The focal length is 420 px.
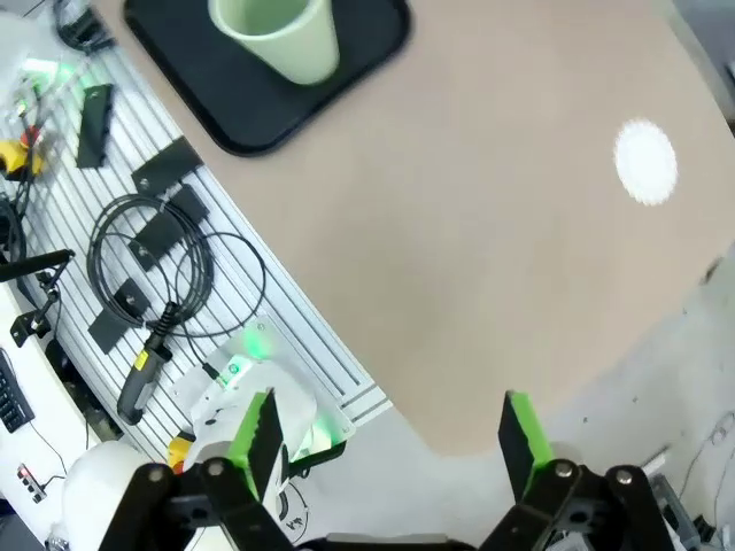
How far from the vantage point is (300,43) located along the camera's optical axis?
0.913 ft

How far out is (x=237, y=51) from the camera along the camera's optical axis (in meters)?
0.40

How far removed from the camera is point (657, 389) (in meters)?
1.39

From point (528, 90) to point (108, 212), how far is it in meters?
0.66

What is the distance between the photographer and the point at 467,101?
0.40 m

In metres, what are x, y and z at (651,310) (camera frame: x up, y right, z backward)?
(-0.028, 0.354, -0.429)

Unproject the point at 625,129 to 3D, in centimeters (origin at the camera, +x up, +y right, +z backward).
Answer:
(18.6, 30.0, -39.0)

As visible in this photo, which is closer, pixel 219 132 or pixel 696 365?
pixel 219 132

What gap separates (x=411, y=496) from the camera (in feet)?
5.06

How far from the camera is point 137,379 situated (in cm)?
61.7

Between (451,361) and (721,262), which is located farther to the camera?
(721,262)

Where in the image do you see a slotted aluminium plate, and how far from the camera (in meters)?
[310,344], 0.612 meters

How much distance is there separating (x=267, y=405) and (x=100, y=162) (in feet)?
2.19

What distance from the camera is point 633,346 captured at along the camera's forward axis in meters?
0.44

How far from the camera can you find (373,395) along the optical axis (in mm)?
626

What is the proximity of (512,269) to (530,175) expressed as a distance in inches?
4.14

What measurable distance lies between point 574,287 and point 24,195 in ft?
3.04

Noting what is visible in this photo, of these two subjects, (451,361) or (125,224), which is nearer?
(451,361)
